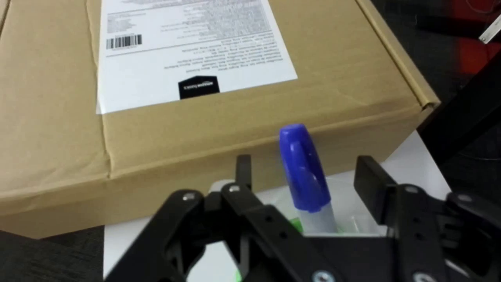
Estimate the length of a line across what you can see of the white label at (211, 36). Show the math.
Actual size ≈ 13.4 cm
Opposite edges: (99, 57), (277, 25)
Apparent size = √((277 − 99)² + (57 − 25)²) = 181 px
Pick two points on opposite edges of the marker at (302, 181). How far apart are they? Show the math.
Actual size ≈ 2.1 cm
Opposite edges: (288, 185), (325, 175)
Apparent size = √((325 − 288)² + (185 − 175)²) = 38 px
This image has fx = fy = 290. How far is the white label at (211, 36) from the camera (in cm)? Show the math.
Distance from the camera = focal length × actual size ÷ apparent size = 290 × 13.4 ÷ 181 = 21.5 cm
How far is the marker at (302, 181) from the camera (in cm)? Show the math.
Distance from the camera = focal length × actual size ÷ apparent size = 290 × 2.1 ÷ 38 = 16.0 cm
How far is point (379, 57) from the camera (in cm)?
20.5
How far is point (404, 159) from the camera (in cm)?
25.7
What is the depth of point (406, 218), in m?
0.096
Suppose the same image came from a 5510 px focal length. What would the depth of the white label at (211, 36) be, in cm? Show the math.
Distance from the camera = focal length × actual size ÷ apparent size = 5510 × 13.4 ÷ 181 = 407.9 cm
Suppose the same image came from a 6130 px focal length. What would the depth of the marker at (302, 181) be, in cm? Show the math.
Distance from the camera = focal length × actual size ÷ apparent size = 6130 × 2.1 ÷ 38 = 338.8 cm
